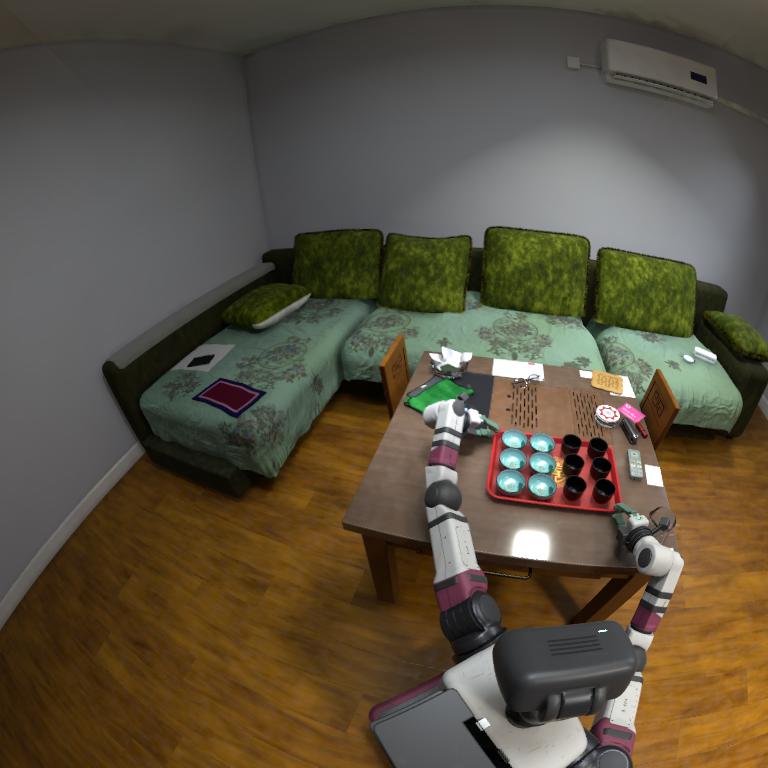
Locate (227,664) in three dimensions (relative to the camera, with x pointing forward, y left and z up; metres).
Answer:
(0.979, 0.595, -1.067)

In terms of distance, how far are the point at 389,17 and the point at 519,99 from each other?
1.124 metres

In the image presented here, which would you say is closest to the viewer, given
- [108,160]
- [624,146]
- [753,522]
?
[753,522]

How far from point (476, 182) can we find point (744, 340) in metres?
2.076

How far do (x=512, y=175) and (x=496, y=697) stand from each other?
2.664 metres

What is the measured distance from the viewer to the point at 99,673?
0.816 m

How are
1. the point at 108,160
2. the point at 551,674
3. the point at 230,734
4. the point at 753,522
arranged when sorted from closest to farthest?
1. the point at 551,674
2. the point at 230,734
3. the point at 753,522
4. the point at 108,160

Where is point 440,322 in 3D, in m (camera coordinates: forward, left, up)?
(2.080, -0.333, 0.363)

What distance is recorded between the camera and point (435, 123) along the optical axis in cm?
202.7

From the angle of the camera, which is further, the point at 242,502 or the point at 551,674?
the point at 242,502

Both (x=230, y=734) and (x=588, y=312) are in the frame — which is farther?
(x=588, y=312)

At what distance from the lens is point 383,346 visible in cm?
193.6

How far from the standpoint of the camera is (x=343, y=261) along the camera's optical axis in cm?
242.1

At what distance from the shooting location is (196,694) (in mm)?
852

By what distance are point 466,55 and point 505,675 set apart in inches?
114.56

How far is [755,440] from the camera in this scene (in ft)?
4.976

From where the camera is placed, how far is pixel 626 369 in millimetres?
1557

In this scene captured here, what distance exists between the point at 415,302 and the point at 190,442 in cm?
155.3

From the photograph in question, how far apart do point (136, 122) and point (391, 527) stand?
8.440 ft

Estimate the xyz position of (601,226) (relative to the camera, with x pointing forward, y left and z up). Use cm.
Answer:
(204.7, -153.9, 111.5)

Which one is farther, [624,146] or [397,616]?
[624,146]

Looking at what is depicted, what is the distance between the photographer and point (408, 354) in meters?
1.875

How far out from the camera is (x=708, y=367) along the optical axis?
58.30 inches
